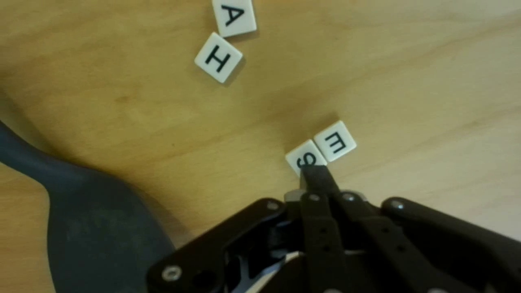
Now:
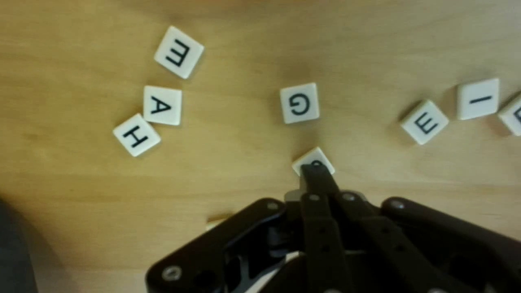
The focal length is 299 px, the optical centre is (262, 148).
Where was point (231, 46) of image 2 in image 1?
out of view
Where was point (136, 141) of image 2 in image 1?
[220, 63]
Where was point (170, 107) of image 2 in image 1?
[243, 11]
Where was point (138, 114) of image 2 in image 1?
[214, 33]
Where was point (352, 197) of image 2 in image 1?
on the gripper
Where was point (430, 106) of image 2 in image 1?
out of view
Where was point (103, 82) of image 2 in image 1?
[171, 13]
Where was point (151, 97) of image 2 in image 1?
[221, 6]
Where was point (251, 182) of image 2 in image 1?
[348, 71]
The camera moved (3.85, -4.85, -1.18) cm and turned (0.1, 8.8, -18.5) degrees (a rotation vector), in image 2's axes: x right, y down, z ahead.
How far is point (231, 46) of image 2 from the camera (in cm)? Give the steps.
In image 1: out of view, so can't triangulate
Estimated depth ≈ 15.0 cm
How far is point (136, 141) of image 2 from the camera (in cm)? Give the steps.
In image 1: (220, 63)
Lens distortion: small
Corrected for the turn = (220, 63) rotated by (-0.1, -8.8, 18.5) degrees = (203, 45)
Disparity in y = 45 - 141 = -96 px
Pixels from centre = 45 - 148 = -103 px
Depth = (focal length * move down - pixels from centre * move ahead) / disparity = (299 * (-4.85) - (-103) * (-1.18)) / (-96) = (-1450.15 - 121.54) / (-96) = -1571.69 / (-96) = 16.4 cm
